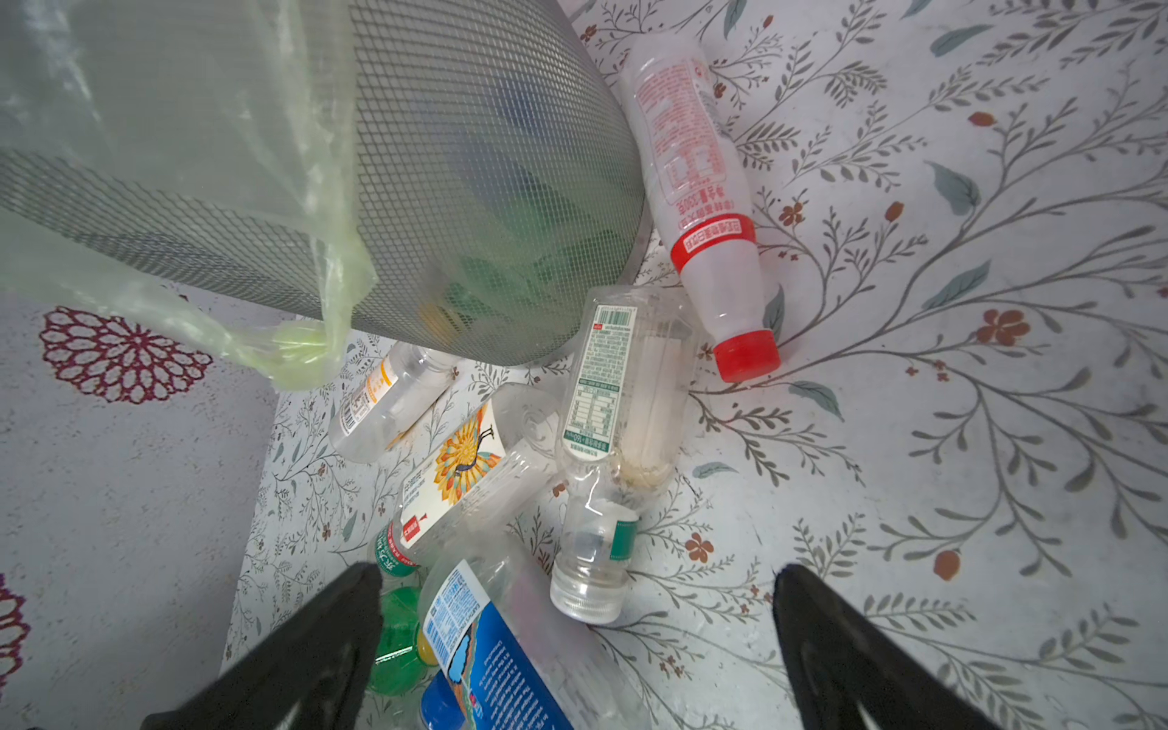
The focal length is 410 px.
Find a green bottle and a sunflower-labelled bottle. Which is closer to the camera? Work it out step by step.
Green bottle: pixel (403, 660), depth ≈ 27.1 cm
Sunflower-labelled bottle: pixel (484, 472), depth ≈ 23.6 cm
Compare the depths: 23.6 < 27.1
Closer to the camera: sunflower-labelled bottle
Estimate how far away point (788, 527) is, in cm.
19.8
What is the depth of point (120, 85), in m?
0.096
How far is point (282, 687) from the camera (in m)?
0.065
